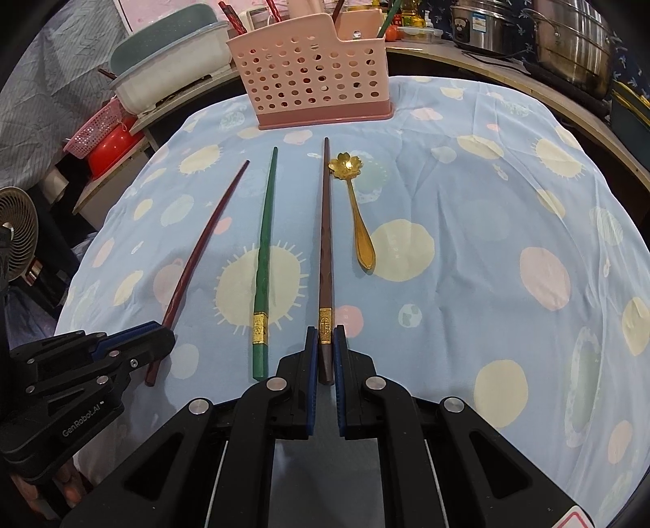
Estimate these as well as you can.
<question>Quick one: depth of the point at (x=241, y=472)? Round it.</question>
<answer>4 cm</answer>
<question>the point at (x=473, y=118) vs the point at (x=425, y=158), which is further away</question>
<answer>the point at (x=473, y=118)</answer>
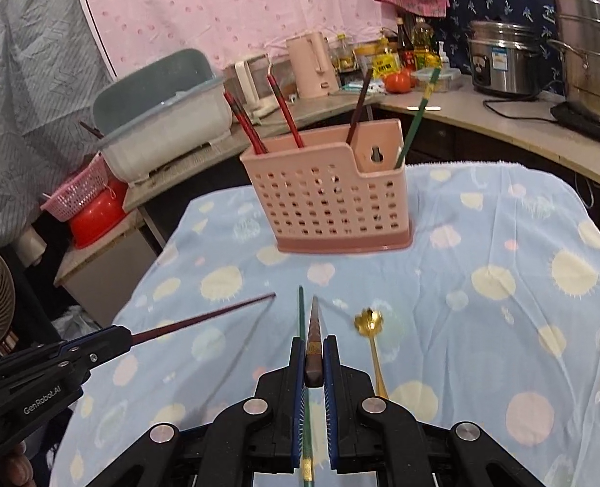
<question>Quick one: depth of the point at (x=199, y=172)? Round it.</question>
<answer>81 cm</answer>
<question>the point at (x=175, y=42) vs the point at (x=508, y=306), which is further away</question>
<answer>the point at (x=175, y=42)</answer>
